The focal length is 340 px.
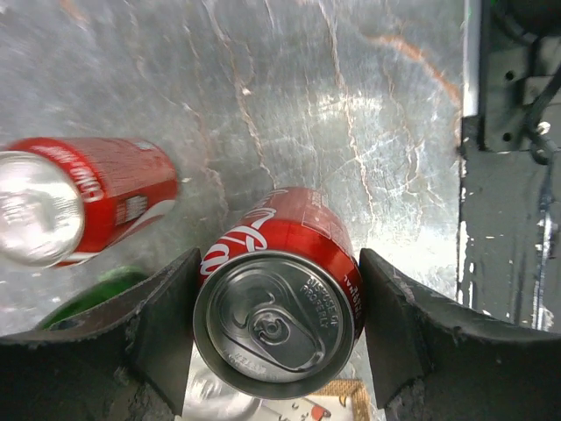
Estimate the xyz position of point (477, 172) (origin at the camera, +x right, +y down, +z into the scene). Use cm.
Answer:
(13.9, -2.7, 24.7)

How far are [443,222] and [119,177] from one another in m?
0.222

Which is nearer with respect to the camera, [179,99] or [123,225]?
[123,225]

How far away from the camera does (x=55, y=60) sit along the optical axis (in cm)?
24.7

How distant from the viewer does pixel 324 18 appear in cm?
23.3

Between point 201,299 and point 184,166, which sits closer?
point 201,299

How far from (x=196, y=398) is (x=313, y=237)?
0.109 metres

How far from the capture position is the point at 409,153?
0.248 m

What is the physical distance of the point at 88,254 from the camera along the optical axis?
166 mm

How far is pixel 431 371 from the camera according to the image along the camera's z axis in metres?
0.071

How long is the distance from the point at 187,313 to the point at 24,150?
0.106m

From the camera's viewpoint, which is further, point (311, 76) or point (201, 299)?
point (311, 76)

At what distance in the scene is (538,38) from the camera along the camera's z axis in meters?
0.214

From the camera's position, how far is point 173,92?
0.811ft

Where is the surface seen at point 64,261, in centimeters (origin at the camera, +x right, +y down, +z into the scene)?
(-10.3, 2.4, 15.8)

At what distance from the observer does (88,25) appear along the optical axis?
0.790 ft

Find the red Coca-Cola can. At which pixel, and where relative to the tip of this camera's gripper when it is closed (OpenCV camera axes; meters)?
(279, 324), offset (0.000, 0.018, -0.040)

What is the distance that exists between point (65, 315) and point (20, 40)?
0.199 m
